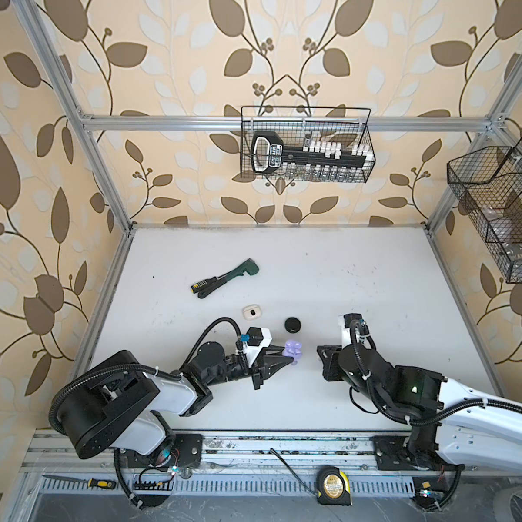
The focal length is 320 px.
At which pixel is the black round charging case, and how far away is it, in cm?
(292, 325), 95.0 cm
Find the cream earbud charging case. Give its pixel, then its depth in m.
(252, 311), 0.965 m
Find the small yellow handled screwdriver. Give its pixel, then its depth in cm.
(98, 483), 70.5 cm
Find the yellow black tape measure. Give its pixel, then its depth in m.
(333, 486), 0.681 m
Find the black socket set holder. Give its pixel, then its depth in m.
(269, 155), 0.856 m
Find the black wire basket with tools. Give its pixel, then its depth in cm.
(309, 144), 82.3 cm
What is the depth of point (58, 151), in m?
0.889
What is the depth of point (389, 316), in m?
0.984
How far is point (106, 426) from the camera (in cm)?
42.9
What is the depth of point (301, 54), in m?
0.811
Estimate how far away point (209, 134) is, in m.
0.975
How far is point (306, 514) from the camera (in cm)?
68.2
